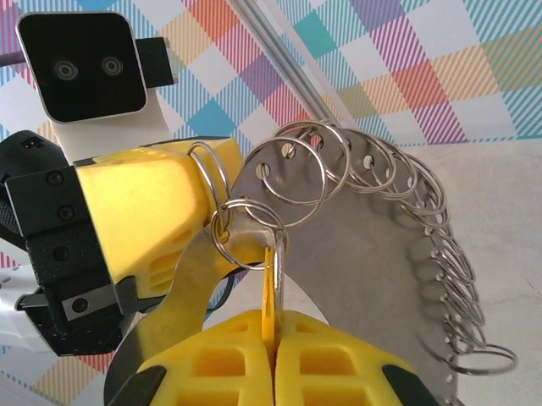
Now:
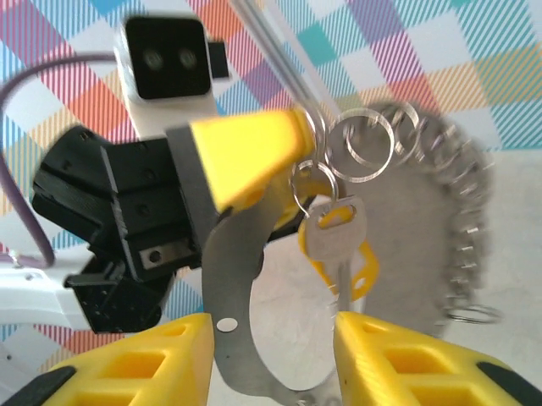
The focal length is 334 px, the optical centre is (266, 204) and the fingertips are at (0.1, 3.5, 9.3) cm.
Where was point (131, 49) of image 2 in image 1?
[32, 59]
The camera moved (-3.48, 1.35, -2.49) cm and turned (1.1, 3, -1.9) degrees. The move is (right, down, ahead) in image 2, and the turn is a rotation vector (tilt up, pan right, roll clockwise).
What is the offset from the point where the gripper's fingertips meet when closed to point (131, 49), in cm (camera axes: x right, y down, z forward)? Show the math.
Same point in image 1: (32, 59)
Lens distortion: small
With the camera's turn undone = (32, 59) rotated by (-1.1, -3, 1.9) degrees = (12, 53)
Shift in x = 12 − 131 = -119 px
Pixels from centre = 12 − 266 = -254 px
Depth = (focal length × move right − pixels from centre × move ahead) / shift = (334 × (-3.48) − (-254) × (-2.49)) / (-119) = (-1162.32 − 632.46) / (-119) = -1794.78 / (-119) = 15.1 cm
Right of the camera = (x − centre x) × depth / focal length = (131 − 266) × 15.1 / 334 = -6.1 cm
Down from the camera = (y − centre y) × depth / focal length = (49 − 204) × 15.1 / 334 = -7.0 cm
Offset = (right, down, depth) − fingertips = (-6.1, -7.0, 15.1) − (0.1, 3.5, 9.3) = (-6.2, -10.5, 5.8) cm
Is that point where the fingertips would close? no
